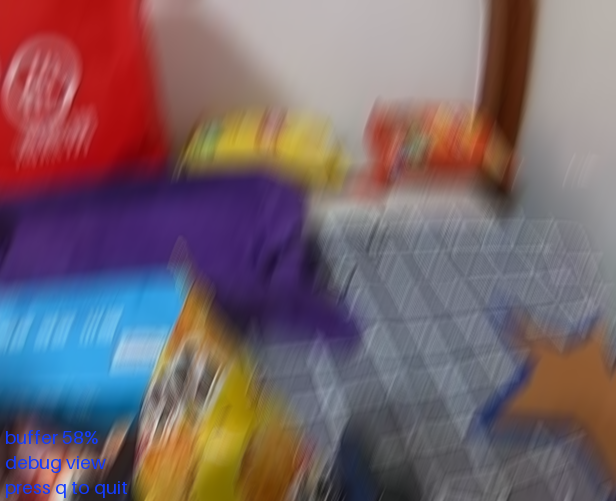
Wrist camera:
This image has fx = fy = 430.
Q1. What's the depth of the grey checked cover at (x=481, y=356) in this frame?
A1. 10.9 inches

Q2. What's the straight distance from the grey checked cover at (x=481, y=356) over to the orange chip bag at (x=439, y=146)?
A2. 12.6 inches

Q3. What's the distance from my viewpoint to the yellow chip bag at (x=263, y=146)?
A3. 18.7 inches

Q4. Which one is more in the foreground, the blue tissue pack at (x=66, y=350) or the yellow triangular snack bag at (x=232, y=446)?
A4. the yellow triangular snack bag

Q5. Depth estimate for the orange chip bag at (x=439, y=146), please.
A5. 20.4 inches

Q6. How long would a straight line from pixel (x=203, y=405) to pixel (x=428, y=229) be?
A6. 13.9 inches

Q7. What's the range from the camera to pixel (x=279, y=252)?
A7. 12.1 inches

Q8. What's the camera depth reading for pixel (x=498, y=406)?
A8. 9.5 inches

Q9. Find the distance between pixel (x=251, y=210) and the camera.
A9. 16.0 inches

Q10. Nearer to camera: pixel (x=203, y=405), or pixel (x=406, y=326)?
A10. pixel (x=203, y=405)

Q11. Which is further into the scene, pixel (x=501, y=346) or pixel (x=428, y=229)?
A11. pixel (x=428, y=229)

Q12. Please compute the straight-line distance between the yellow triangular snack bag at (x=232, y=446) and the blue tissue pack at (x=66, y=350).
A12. 6.4 inches

